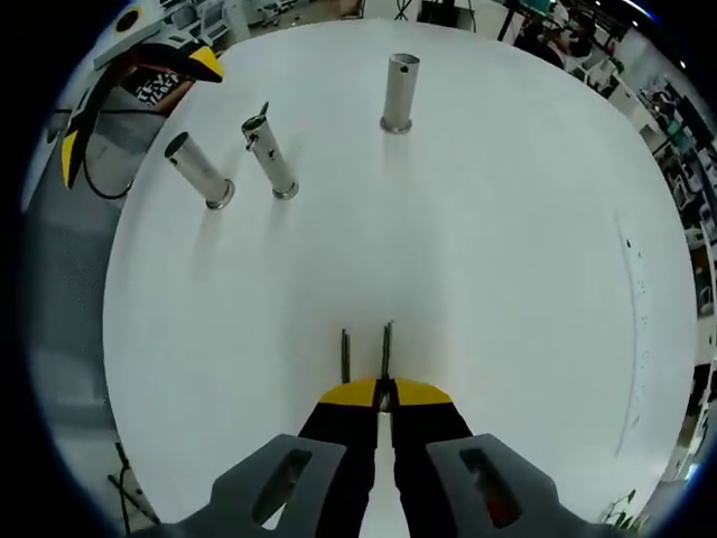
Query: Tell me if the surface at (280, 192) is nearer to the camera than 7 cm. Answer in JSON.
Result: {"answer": false}
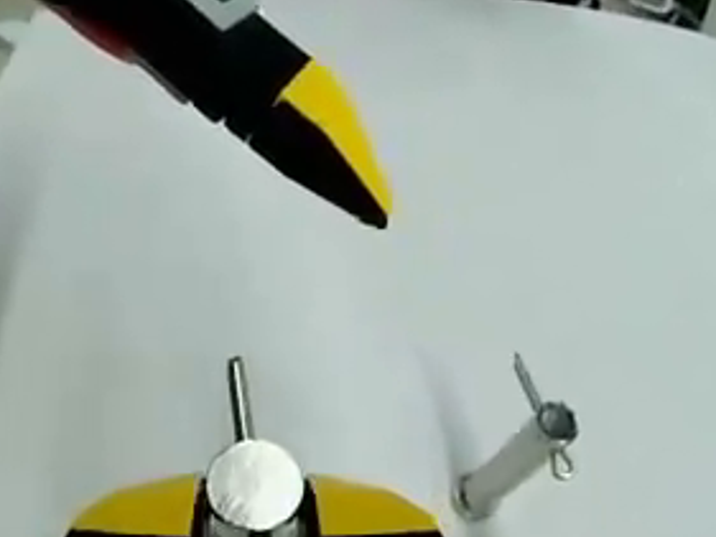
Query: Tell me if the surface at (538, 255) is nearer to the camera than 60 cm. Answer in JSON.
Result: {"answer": true}
